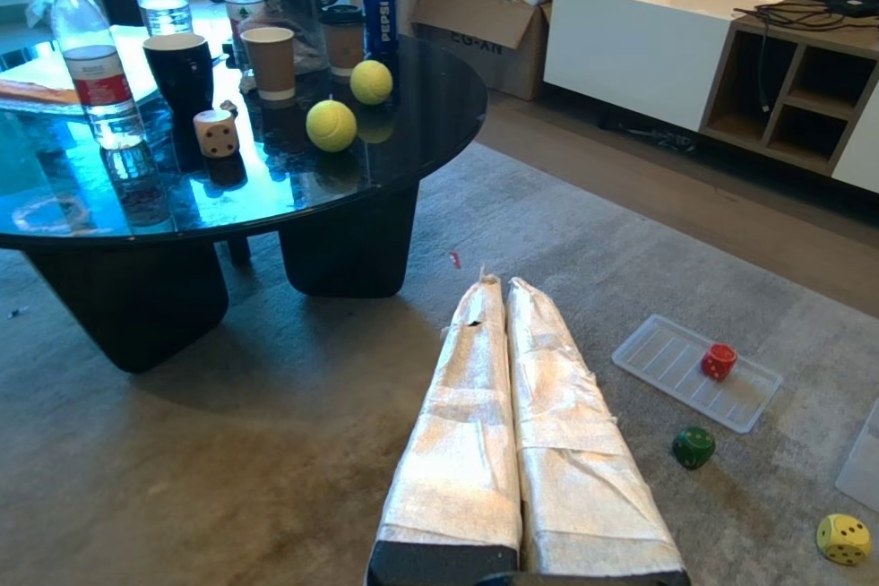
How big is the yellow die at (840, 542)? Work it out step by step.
True size ≈ 6.6 cm
Opposite edges: (827, 556), (860, 522)
Size in pixels = √((860 − 827)² + (556 − 522)²) = 47 px
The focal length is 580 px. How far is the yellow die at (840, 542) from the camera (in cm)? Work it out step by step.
Depth = focal length × true size / size in pixels = 580 × 6.6 / 47 = 81.4 cm
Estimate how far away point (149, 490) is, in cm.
87.8
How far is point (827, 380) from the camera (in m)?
1.085
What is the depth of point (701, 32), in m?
1.552
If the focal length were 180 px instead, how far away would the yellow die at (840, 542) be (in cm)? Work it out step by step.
Depth = focal length × true size / size in pixels = 180 × 6.6 / 47 = 25.3 cm
